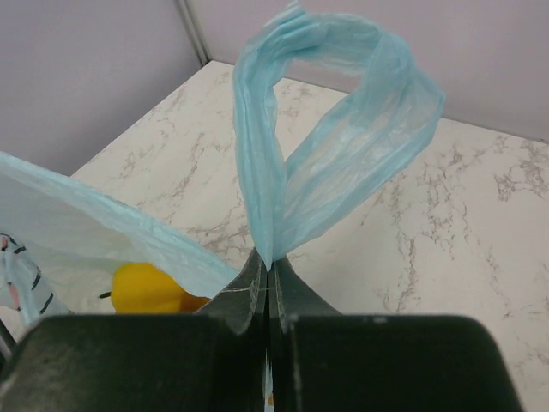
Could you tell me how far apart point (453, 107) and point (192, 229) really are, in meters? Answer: 0.503 meters
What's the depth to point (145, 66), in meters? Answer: 0.816 meters
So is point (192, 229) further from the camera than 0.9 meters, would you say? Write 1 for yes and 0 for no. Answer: 0
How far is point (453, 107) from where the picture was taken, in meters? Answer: 0.590 meters
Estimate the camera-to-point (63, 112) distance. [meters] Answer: 0.714 meters
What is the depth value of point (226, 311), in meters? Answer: 0.079 meters
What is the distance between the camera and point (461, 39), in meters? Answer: 0.502 meters
